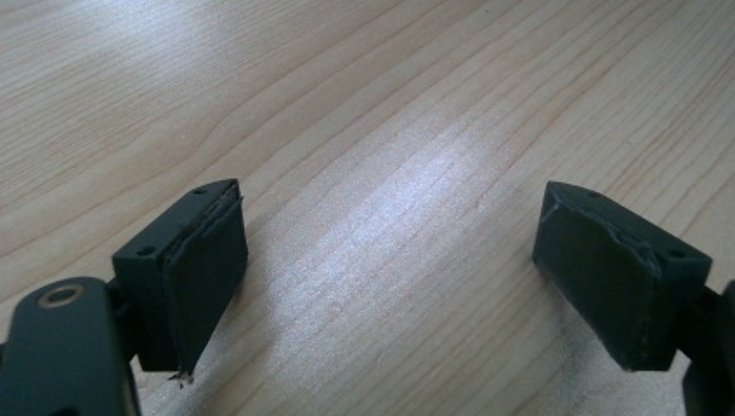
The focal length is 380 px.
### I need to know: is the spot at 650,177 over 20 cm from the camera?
no

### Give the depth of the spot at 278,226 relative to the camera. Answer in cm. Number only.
10.7

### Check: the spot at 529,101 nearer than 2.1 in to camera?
no

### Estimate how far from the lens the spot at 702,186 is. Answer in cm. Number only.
11.5

